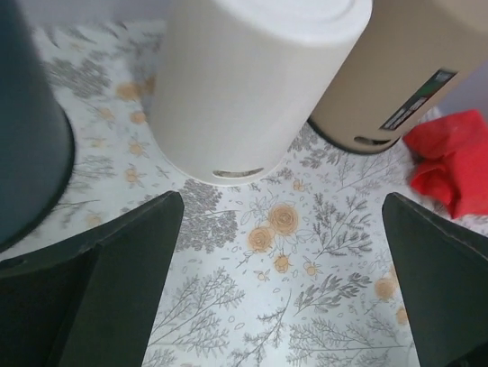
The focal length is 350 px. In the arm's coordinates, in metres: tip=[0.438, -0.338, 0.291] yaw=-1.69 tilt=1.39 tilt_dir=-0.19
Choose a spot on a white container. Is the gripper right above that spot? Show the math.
White container: pixel (271, 11)
Where the gripper would land: (188, 288)
Offset right in the image ≈ 0.000 m
Offset up in the image ≈ 0.148 m
Image right, in the arm's axes = (cos(yaw), sin(yaw)) = (cos(-1.69), sin(-1.69)) = (-0.119, -0.993)
Image up, in the arm's axes = (-sin(yaw), cos(yaw)) = (0.993, -0.119)
Move = offset right × image right + offset up × image up = 0.000 × (-0.119, -0.993) + 0.148 × (0.993, -0.119) = (0.147, -0.018) m
Target = tip + move = (0.438, -0.338) + (0.147, -0.018) = (0.585, -0.356) m
Length of the move = √(0.147² + (-0.018)²) = 0.148 m
Lined up (within 0.02 m)? 0.148 ≥ 0.02, so no
